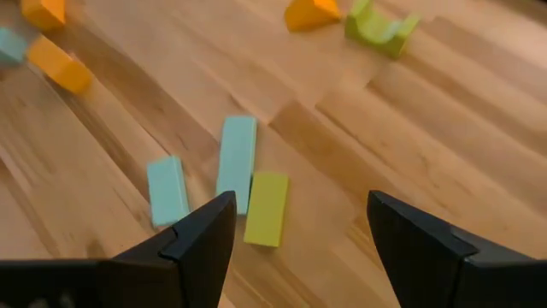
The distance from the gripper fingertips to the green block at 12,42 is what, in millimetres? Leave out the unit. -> 426
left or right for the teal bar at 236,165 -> left
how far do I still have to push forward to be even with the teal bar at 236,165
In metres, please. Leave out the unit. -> 0.14
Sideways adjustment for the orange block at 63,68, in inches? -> 10 to the left
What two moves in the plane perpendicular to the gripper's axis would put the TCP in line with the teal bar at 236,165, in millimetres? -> 49 to the left / 42 down
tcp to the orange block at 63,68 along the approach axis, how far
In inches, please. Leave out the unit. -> 8
